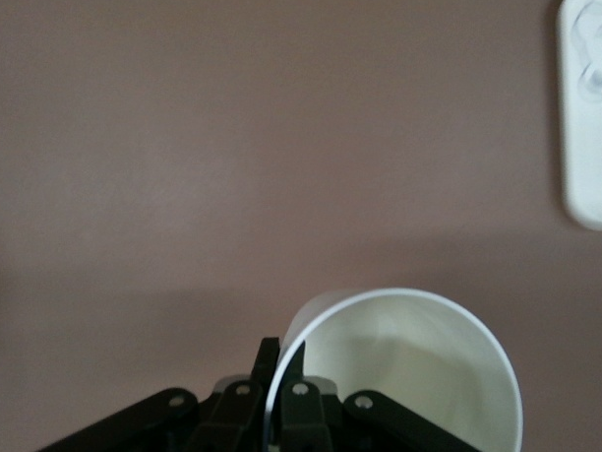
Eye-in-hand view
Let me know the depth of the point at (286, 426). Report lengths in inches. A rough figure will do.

~4 inches

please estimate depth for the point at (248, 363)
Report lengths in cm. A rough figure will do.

~35 centimeters

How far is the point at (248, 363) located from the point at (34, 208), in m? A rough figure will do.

~0.24 meters

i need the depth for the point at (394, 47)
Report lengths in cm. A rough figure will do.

~34 centimeters

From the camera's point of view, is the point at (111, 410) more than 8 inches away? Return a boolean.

true

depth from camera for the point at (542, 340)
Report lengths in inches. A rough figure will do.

~14 inches

